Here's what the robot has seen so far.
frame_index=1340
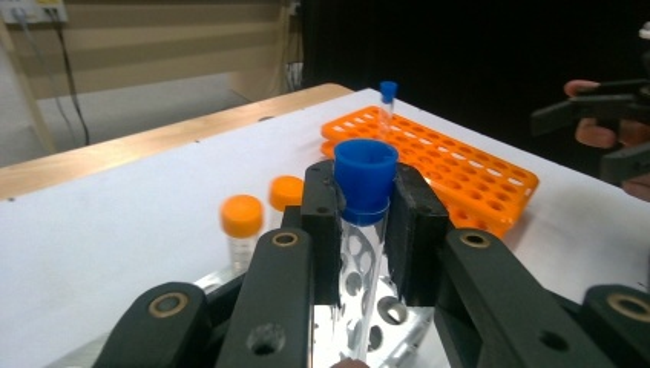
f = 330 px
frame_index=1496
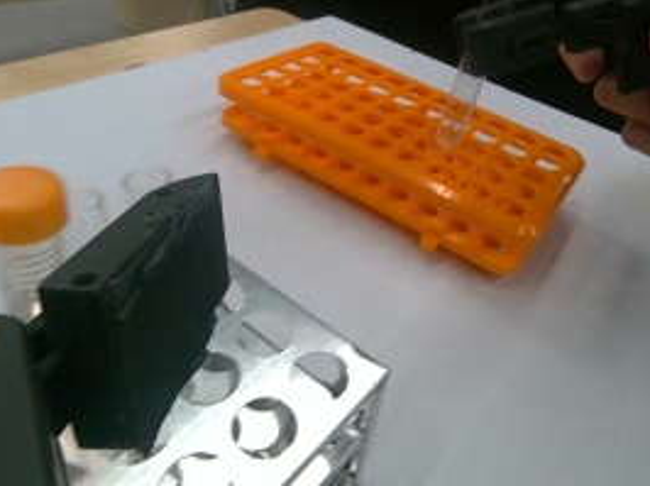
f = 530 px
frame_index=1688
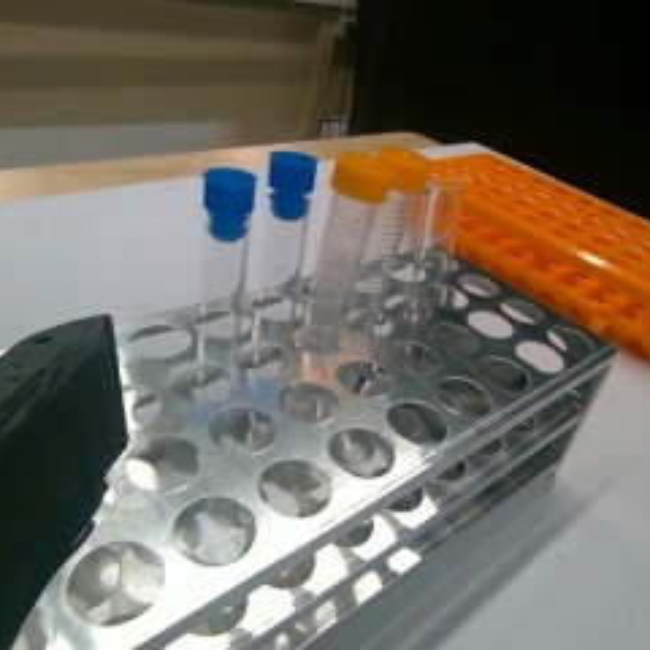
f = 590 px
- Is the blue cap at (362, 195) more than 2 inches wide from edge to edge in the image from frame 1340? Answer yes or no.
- No.
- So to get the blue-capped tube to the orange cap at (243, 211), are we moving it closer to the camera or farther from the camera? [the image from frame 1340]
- Farther.
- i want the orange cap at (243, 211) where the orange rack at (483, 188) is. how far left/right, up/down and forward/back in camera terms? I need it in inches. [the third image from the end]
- Right: 8.3 inches; up: 0.3 inches; forward: 7.7 inches.
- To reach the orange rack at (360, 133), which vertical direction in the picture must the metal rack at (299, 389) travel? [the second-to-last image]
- Up.
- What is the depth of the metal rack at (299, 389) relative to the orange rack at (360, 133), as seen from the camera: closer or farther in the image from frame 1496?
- Closer.
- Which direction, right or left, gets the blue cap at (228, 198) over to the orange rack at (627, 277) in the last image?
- Right.
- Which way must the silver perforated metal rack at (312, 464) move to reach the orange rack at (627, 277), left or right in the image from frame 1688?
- Right.
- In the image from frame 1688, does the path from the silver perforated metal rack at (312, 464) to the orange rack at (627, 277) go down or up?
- Up.
